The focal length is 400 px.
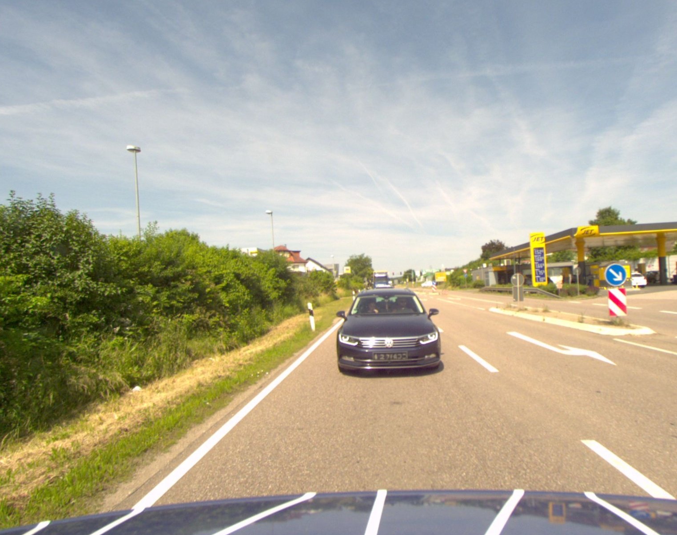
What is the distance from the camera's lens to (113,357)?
8940mm

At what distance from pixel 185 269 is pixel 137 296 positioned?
1850 millimetres

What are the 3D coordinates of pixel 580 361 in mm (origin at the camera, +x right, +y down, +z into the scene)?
(4891, 1883, 7528)

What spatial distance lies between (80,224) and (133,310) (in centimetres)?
236

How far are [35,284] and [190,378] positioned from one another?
11.3ft

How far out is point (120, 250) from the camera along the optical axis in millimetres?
11472

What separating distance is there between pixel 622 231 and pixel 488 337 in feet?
107

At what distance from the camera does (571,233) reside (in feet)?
117

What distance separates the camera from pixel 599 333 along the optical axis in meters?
10.1

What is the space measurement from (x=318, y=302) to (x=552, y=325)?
21.1 m

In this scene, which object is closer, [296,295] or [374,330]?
[374,330]

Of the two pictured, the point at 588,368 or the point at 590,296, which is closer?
the point at 588,368

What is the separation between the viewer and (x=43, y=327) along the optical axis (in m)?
8.96

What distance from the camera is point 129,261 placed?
11912 mm

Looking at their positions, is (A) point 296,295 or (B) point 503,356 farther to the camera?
(A) point 296,295

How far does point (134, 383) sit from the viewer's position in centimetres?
870

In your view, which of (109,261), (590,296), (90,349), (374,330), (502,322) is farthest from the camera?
(590,296)

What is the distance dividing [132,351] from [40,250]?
2739 mm

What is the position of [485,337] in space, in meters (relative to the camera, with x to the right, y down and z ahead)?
(4.47, 2.11, 11.60)

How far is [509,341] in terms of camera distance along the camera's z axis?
1049 centimetres

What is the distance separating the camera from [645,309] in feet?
58.3

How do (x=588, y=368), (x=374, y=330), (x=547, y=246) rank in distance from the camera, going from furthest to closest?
(x=547, y=246) > (x=588, y=368) > (x=374, y=330)

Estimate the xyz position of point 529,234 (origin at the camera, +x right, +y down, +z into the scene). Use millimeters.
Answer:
(19028, -3239, 38128)
